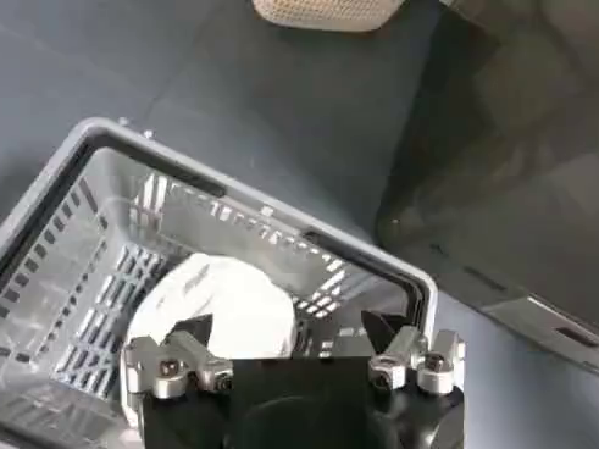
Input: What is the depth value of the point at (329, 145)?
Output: The camera is 779mm from the point at (329, 145).
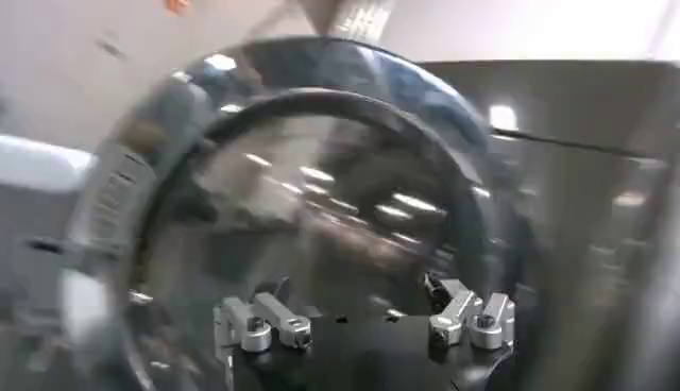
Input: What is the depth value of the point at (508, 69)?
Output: The camera is 585mm from the point at (508, 69).
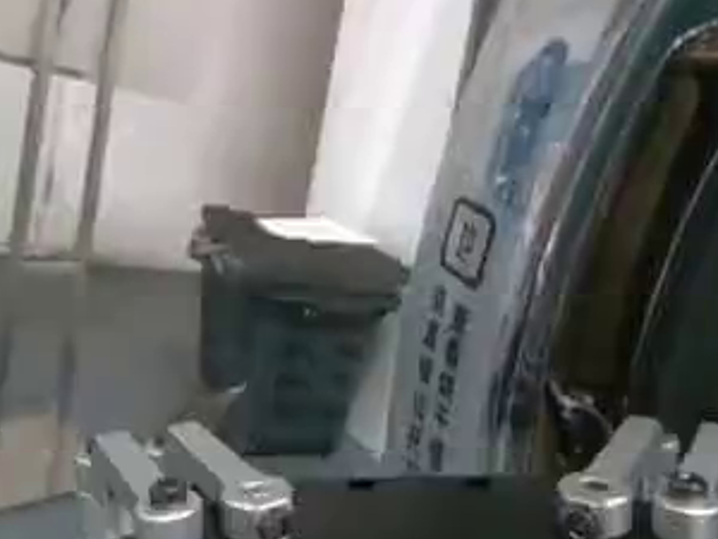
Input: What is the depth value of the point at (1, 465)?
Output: The camera is 1311mm from the point at (1, 465).
